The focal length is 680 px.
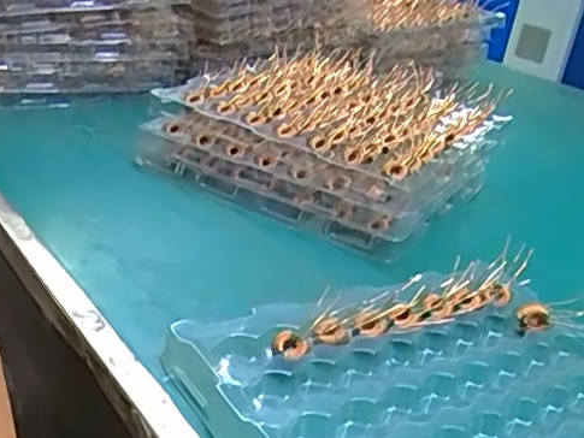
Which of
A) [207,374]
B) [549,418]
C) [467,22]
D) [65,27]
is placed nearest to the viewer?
[207,374]

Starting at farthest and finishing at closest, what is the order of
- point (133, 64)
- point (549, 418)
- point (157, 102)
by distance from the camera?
point (133, 64) > point (157, 102) > point (549, 418)

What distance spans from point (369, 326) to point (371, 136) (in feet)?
0.76

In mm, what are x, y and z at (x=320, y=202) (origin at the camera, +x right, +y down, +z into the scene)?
(26, -14, 610)

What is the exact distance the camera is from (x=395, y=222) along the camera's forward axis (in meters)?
0.59

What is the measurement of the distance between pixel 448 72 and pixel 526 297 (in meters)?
0.70

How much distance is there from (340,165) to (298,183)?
0.04 meters

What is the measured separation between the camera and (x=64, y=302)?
43.1 cm

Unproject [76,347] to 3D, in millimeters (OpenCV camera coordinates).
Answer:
(-130, 77, 409)

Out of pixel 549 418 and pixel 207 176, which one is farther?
pixel 207 176

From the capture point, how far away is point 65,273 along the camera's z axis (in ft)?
1.53

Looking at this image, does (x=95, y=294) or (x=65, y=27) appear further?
(x=65, y=27)

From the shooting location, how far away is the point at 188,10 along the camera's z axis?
0.91m

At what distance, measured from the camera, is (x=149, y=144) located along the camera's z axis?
67.8cm

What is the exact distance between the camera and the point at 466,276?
500 mm

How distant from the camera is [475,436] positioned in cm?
37.8

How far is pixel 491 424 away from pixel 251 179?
1.092ft

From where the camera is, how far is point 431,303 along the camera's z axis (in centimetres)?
47.5

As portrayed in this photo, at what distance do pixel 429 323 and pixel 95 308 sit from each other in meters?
0.22

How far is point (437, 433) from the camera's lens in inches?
14.37

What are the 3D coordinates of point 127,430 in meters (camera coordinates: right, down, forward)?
(-0.088, 0.113, 0.364)

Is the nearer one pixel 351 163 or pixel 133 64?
pixel 351 163

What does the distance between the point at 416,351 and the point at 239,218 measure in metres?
0.21
